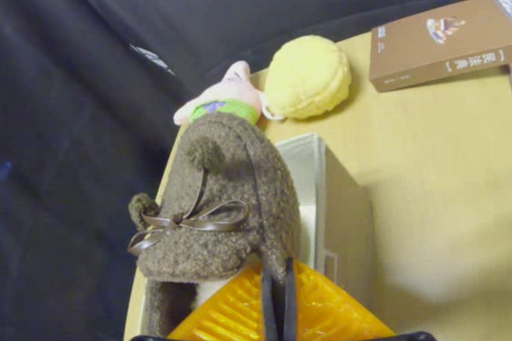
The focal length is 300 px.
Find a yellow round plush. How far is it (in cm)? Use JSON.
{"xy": [309, 77], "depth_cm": 47.8}
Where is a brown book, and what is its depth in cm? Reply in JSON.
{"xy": [459, 38], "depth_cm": 39.4}
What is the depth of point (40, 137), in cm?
53.5
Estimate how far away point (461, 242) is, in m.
0.30
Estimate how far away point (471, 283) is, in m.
0.27
